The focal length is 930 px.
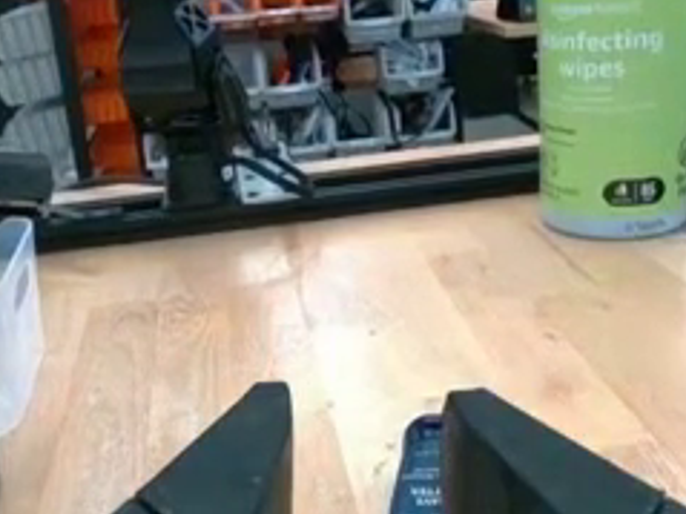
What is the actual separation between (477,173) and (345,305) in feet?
0.784

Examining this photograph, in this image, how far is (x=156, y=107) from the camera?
0.717m

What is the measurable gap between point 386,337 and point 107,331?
7.29 inches

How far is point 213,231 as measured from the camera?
76.9 centimetres

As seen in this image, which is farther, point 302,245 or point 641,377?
point 302,245

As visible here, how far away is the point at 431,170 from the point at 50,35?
6.680ft

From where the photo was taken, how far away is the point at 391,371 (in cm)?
51.5

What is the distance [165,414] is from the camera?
48.7 cm

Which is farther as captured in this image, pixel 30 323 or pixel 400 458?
pixel 30 323

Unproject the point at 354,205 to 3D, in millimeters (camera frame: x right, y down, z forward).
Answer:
(8, -43, 776)

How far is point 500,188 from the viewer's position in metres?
0.786

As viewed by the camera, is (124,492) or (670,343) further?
(670,343)

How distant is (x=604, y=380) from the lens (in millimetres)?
486

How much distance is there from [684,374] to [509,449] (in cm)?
43.0

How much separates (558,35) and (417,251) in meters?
0.177

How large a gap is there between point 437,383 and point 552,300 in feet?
0.405

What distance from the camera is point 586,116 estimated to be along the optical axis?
0.648 metres

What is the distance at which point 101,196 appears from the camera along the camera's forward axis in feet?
2.658

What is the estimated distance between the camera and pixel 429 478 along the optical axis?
37.9 centimetres

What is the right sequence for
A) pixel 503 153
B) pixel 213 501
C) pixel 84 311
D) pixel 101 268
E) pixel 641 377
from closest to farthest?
pixel 213 501 → pixel 641 377 → pixel 84 311 → pixel 101 268 → pixel 503 153

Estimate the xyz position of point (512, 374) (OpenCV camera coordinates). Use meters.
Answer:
(0.089, 0.062, 0.500)

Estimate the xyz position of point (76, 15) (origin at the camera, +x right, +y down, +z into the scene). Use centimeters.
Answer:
(-73.9, -66.5, 251.5)

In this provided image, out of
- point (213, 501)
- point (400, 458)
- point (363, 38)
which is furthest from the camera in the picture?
point (363, 38)
